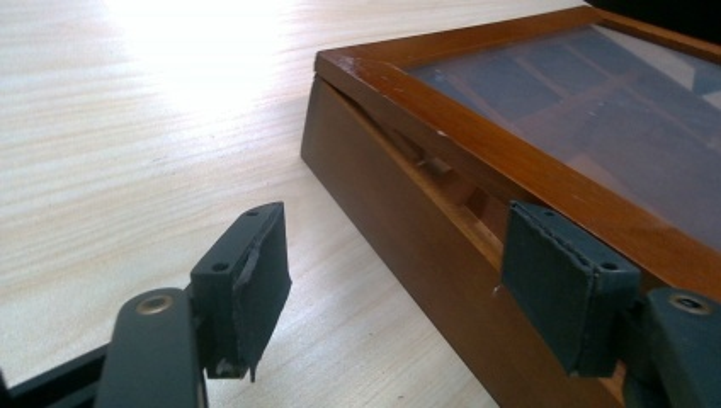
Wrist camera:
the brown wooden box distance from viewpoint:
144 millimeters
